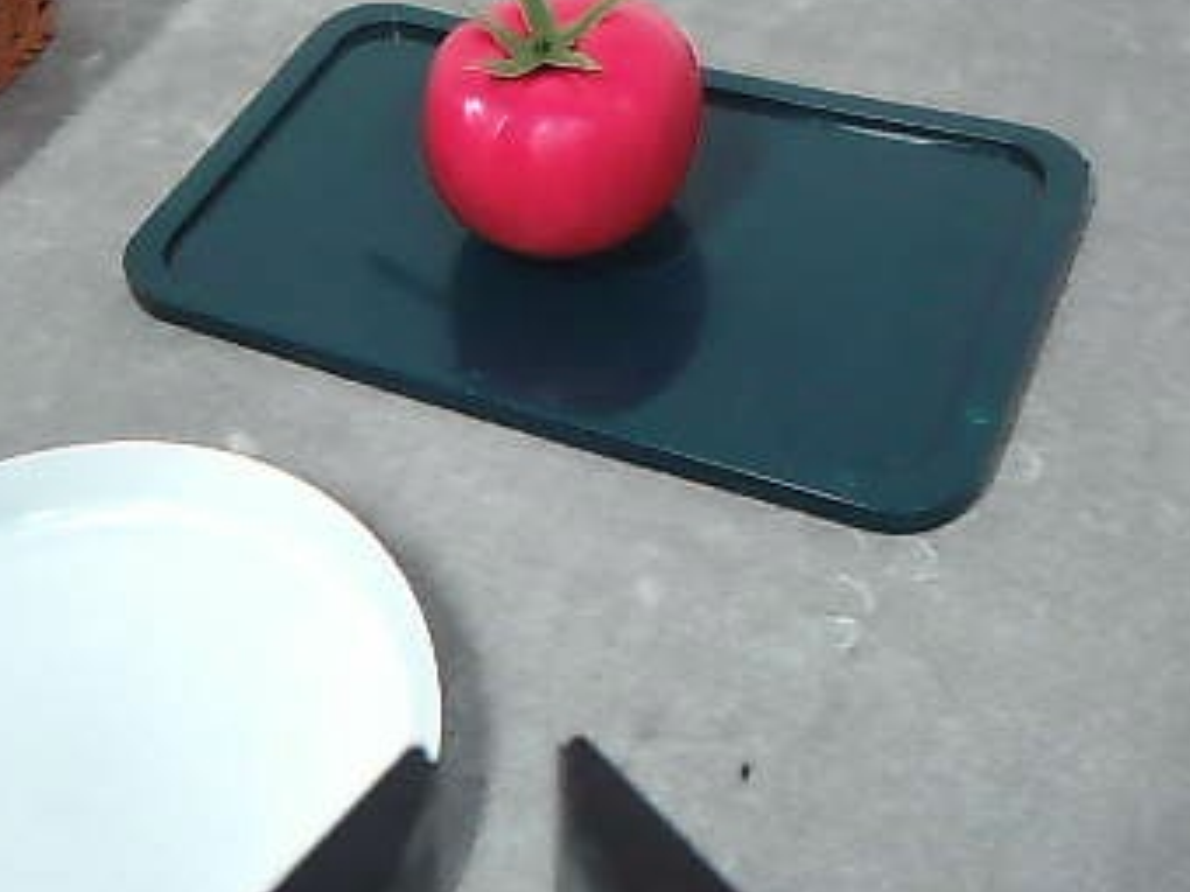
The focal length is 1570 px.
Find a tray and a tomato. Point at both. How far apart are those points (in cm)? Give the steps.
Tray: pixel (817, 337), depth ~ 44.4 cm
Tomato: pixel (558, 99), depth ~ 42.9 cm
Difference in the image plane ~ 9.8 cm
Depth difference = 44.4 - 42.9 = 1.5 cm
Straight-line distance = sqrt(difference in the image plane**2 + depth difference**2) = sqrt(9.8**2 + 1.5**2) = 9.9 cm
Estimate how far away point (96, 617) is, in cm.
40.2
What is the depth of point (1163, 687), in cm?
36.6
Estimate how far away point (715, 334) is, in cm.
44.9
